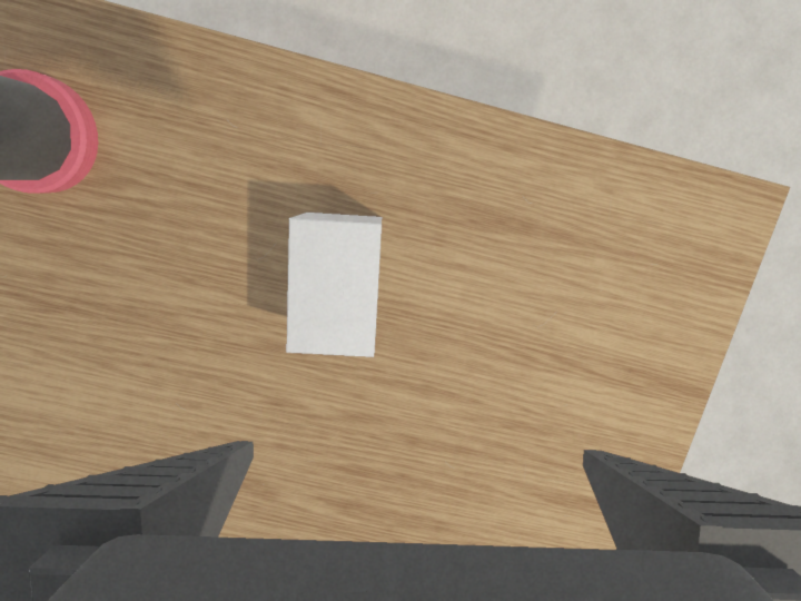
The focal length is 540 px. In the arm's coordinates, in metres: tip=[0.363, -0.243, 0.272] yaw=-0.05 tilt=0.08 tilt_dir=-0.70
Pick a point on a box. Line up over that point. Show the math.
Box: pixel (333, 284)
Spot straight below the gripper: (393, 261)
Gap right in the picture ≈ -0.043 m
Gap up in the picture ≈ -0.004 m
Picture right, in the arm's axes = (cos(yaw), sin(yaw)) = (cos(-0.05), sin(-0.05)) = (0.999, -0.050)
Picture up, in the arm's axes = (-sin(yaw), cos(yaw)) = (0.050, 0.999)
Move = gap right × picture right + gap up × picture up = -0.043 × (0.999, -0.050) + (-0.004) × (0.050, 0.999) = (-0.043, -0.002) m
Goal = tip + move = (0.363, -0.243) + (-0.043, -0.002) = (0.320, -0.245) m
Length of the move = √((-0.043)² + (-0.002)²) = 0.043 m
Lined up before the move (within 0.02 m)? 0.043 ≥ 0.02, so no
